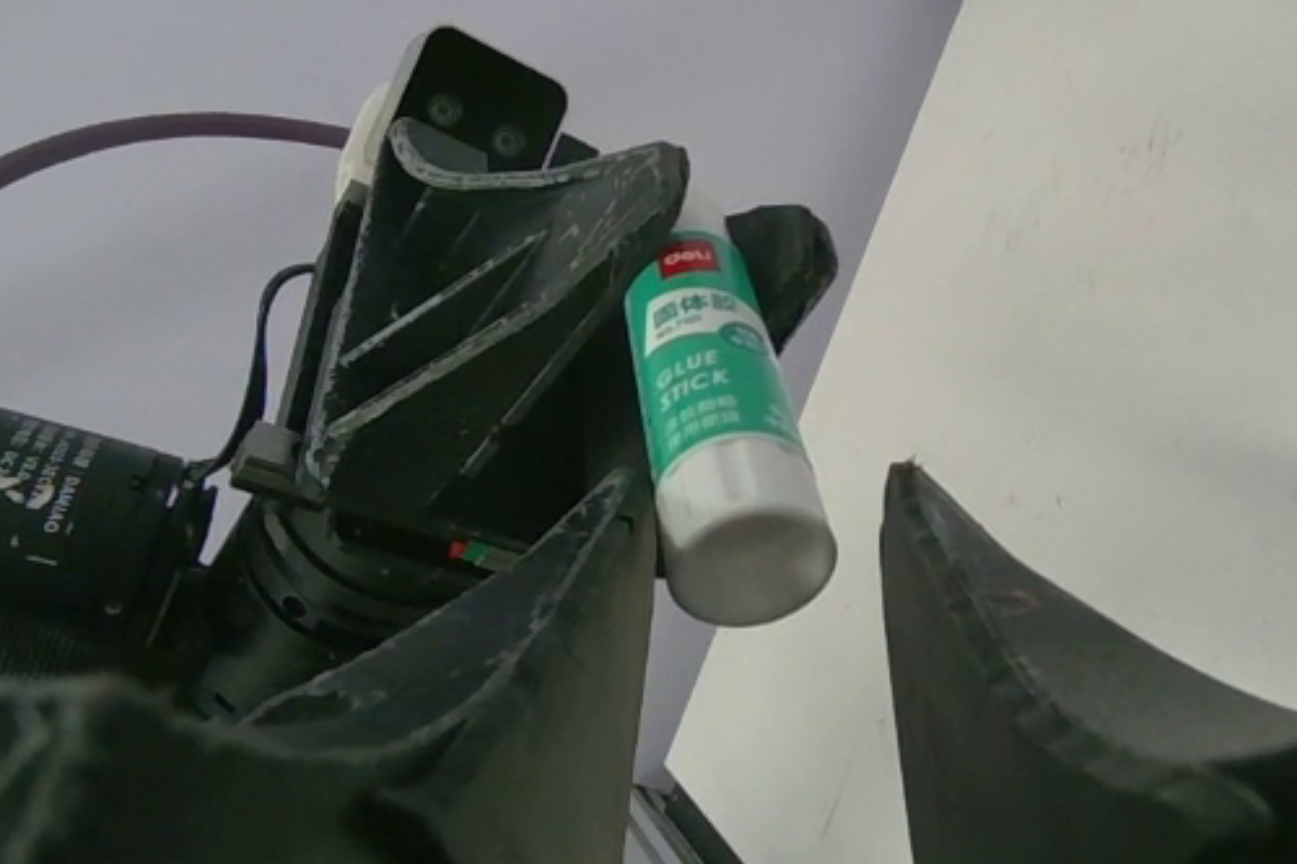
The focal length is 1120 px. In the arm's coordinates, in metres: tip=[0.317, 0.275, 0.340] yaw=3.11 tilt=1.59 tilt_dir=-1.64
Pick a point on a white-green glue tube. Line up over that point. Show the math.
White-green glue tube: at (748, 546)
Where the gripper would land: (767, 489)
Gap right in the image ≈ 0.010 m
Gap up in the image ≈ -0.016 m
Image right, in the arm's axes = (cos(yaw), sin(yaw)) = (cos(3.11), sin(3.11)) = (-1.000, 0.032)
Image up, in the arm's axes = (-sin(yaw), cos(yaw)) = (-0.032, -1.000)
Move = gap right × image right + gap up × image up = 0.010 × (-1.000, 0.032) + (-0.016) × (-0.032, -1.000) = (-0.009, 0.016) m
Target = tip + move = (0.317, 0.275) + (-0.009, 0.016) = (0.308, 0.291) m
Distance to move = √((-0.009)² + 0.016²) = 0.018 m
Lined up to begin with (within 0.02 m)? 0.018 < 0.02, so yes
